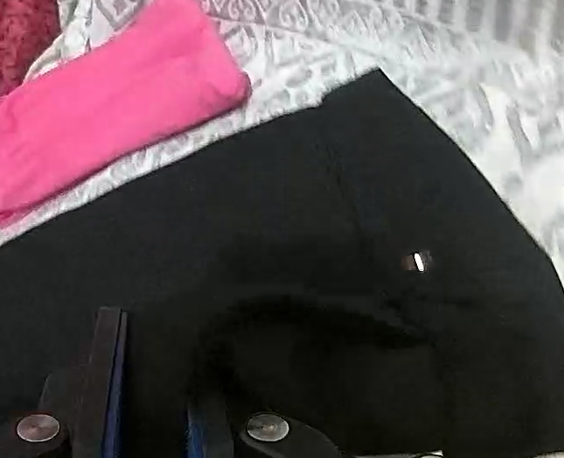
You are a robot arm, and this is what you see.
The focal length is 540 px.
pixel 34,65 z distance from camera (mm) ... 532
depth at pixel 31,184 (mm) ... 441
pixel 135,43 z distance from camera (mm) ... 490
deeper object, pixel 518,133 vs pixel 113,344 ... pixel 518,133
